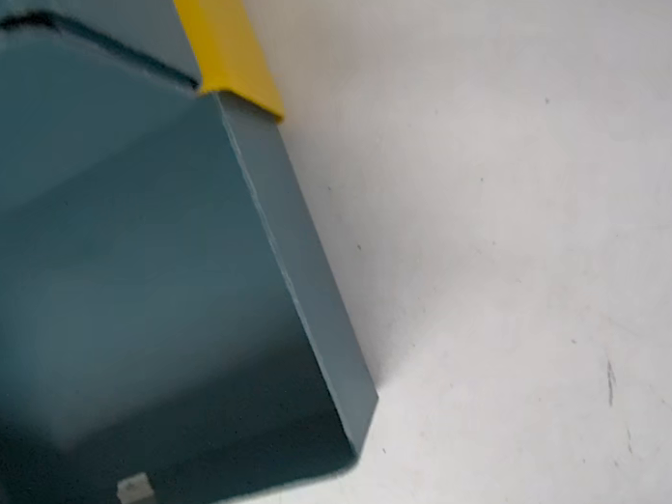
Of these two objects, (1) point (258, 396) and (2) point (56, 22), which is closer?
(2) point (56, 22)

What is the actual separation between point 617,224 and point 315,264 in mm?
101

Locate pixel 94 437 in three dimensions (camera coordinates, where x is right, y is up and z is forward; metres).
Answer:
(-0.103, -0.074, 0.263)

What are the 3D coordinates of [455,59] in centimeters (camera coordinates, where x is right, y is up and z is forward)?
(3.9, 5.9, 23.0)

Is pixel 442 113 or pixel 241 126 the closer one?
pixel 241 126

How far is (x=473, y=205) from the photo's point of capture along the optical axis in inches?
9.09

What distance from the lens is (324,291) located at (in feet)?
0.72

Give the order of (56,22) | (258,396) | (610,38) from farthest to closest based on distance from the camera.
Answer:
(258,396), (610,38), (56,22)

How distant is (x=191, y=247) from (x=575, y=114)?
14.2 centimetres

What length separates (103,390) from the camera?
0.855 feet

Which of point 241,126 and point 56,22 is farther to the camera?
point 241,126

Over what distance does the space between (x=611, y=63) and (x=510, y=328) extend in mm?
86

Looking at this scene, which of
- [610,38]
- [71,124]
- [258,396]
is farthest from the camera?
[258,396]

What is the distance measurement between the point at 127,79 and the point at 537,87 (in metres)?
0.14

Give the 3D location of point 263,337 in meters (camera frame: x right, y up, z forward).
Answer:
(-0.029, -0.031, 0.246)

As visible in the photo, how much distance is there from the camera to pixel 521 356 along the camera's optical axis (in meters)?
0.23

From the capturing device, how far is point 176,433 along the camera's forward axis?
10.07 inches

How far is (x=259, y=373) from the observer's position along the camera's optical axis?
0.811 ft

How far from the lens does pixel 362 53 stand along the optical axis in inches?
9.28

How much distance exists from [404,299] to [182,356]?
0.296 feet

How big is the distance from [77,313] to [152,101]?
0.423 ft

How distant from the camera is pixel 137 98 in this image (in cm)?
15.6

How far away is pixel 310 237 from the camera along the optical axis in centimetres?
22.9
